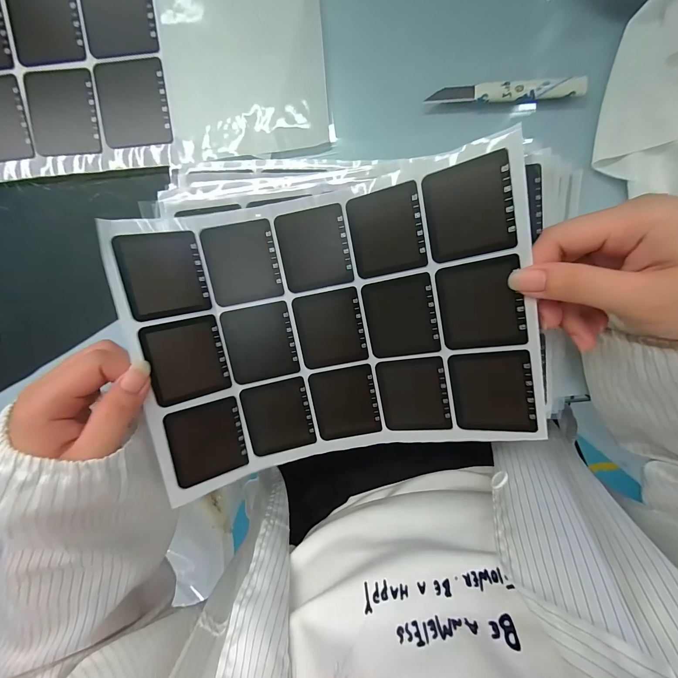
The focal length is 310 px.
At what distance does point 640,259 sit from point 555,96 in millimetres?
140

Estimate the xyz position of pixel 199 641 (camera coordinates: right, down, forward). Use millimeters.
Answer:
(-104, 227, 236)

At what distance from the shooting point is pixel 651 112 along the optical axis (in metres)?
0.21

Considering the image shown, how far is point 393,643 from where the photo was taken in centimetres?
19.1

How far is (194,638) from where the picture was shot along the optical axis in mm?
237

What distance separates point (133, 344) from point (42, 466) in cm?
7.9

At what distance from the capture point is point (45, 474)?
0.559 ft

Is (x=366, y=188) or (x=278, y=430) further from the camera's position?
(x=278, y=430)

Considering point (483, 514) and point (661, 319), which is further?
point (483, 514)

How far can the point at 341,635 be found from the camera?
195 mm

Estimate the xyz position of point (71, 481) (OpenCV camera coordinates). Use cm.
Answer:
(-14.9, 7.9, 17.4)

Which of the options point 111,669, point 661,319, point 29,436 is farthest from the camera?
point 111,669

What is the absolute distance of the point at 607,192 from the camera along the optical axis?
228 mm

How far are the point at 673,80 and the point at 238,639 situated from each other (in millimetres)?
452

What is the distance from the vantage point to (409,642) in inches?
7.46

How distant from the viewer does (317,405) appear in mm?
247

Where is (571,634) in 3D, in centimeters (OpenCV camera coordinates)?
(11.4, 14.4, 15.3)

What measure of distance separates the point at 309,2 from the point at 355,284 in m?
0.19

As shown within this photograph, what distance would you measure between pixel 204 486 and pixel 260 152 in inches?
9.75

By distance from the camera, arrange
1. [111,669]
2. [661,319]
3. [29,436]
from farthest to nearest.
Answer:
[111,669], [29,436], [661,319]

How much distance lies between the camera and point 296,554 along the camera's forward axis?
257mm

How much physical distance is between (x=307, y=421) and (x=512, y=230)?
7.53 inches
